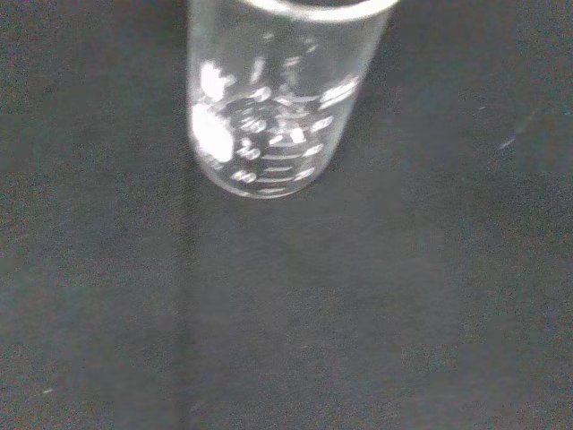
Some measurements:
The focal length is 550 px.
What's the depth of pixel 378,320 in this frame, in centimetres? roughly 17.3 centimetres
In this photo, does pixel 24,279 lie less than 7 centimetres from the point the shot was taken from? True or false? false
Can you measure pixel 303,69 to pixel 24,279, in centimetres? roughly 10.1 centimetres
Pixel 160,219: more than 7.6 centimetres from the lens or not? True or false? true
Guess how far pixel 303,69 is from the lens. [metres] roughly 0.130 metres
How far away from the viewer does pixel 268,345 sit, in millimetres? roughly 163 millimetres
